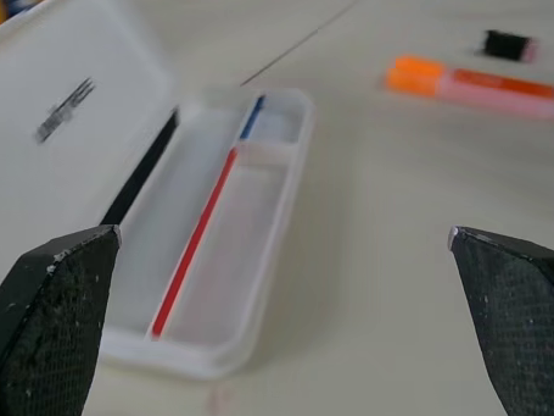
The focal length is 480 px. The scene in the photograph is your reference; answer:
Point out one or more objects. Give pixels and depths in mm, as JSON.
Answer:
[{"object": "case", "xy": [216, 216], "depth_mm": 246}]

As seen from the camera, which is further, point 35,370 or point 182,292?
point 182,292

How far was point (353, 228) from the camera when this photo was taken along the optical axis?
0.780 feet

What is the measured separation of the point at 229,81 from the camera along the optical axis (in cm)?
36.1

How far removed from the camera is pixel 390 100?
0.338 m

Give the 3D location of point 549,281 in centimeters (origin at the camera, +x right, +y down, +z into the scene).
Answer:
(4.0, 1.1, 7.4)

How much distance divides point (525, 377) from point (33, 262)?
0.079m

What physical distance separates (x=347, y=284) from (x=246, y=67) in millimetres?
225

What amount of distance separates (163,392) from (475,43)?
0.372 meters

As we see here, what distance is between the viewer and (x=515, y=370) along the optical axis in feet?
0.269

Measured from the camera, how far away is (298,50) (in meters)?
0.401

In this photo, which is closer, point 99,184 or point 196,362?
point 196,362

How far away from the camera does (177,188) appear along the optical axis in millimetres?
267

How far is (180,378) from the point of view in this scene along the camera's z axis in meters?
0.181

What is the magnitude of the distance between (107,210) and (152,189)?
0.120 feet

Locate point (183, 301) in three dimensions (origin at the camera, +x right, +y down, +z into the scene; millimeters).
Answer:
(-40, 40, 202)

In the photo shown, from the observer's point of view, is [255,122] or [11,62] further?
[255,122]

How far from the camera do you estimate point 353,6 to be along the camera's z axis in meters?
0.476
